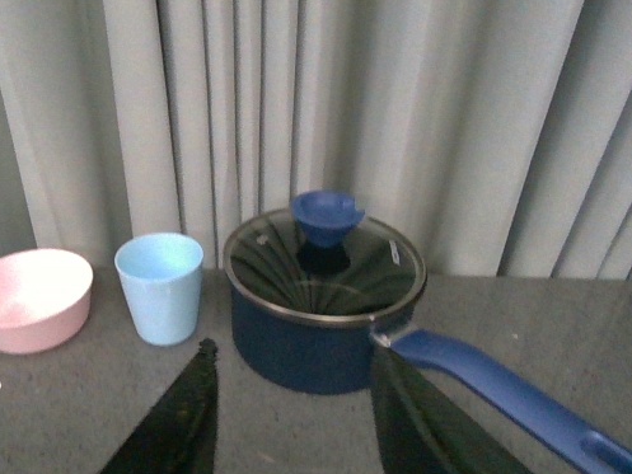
<question>What's the depth of the cup at <158, 264> in this frame?</question>
<answer>495 millimeters</answer>
<question>Can you tell whether the cup at <158, 264> is broader than 86 millimeters?</question>
<answer>no</answer>
<question>Roughly how long would you say the cup at <158, 264> is?</question>
<answer>107 millimeters</answer>
